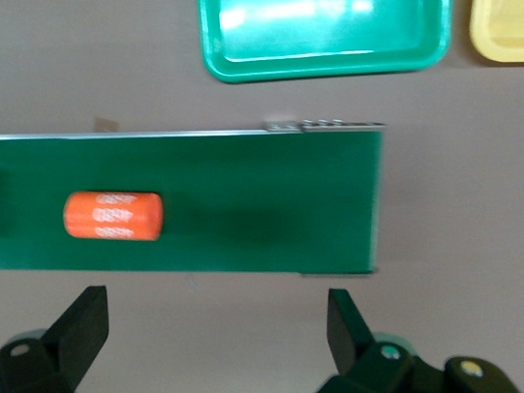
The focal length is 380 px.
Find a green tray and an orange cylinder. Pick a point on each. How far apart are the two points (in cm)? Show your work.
Green tray: at (259, 199), depth ≈ 37.8 cm
Orange cylinder: at (95, 214), depth ≈ 35.2 cm
Gap across the image ≈ 15.6 cm
Depth gap = 37.8 - 35.2 = 2.6 cm
Straight-line distance = √(gap across the image² + depth gap²) = √(15.6² + 2.6²) = 15.8 cm
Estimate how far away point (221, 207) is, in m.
0.38
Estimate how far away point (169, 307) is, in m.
0.49
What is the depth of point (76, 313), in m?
0.13
